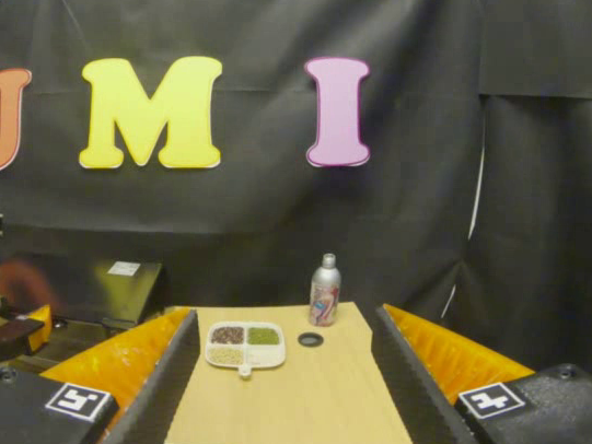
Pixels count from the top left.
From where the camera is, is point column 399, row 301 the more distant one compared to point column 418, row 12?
Yes

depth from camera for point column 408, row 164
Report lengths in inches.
Around 35 in

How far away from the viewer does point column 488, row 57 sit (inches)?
Around 32 in

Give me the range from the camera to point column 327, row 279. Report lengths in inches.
Around 29 in

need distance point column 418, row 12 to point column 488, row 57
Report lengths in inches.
Around 10 in

